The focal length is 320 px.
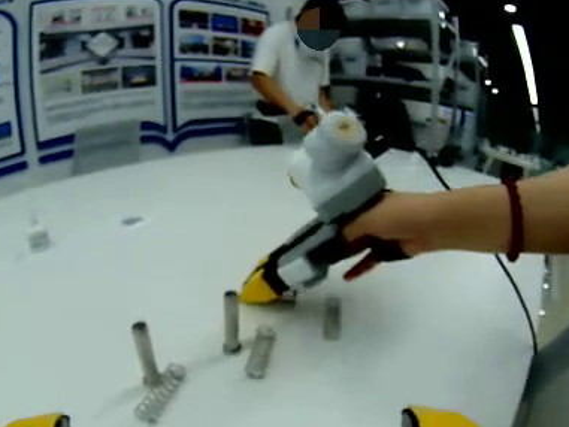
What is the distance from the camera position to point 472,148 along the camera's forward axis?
121.94 inches

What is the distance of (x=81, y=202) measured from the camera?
631 mm

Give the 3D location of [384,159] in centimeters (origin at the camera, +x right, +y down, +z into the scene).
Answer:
(44.2, -24.7, 133.6)

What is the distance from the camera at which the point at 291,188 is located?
0.75 metres

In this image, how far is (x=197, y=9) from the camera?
209.2 cm

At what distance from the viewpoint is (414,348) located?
26.4 centimetres

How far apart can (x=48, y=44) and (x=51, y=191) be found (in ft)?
4.95

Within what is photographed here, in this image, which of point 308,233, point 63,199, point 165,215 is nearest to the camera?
point 308,233

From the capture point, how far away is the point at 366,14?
2.23 metres

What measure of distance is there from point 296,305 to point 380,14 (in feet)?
8.65

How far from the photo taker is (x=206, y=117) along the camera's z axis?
2460mm

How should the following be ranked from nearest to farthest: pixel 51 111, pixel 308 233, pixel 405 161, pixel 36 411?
pixel 36 411 < pixel 308 233 < pixel 405 161 < pixel 51 111

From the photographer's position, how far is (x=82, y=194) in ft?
2.26

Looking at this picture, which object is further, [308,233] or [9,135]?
[9,135]

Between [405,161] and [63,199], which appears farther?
[405,161]

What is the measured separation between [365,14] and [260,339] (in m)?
2.79

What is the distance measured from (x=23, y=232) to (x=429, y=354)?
68.3 centimetres

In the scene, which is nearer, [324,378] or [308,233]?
[324,378]

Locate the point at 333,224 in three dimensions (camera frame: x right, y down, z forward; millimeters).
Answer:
(41, 8, 259)

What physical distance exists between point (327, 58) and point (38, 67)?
177.9 centimetres

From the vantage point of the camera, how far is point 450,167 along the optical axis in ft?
4.59

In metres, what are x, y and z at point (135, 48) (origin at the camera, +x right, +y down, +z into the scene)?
(-0.984, -1.234, 1.869)

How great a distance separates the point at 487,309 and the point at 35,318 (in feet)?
1.75
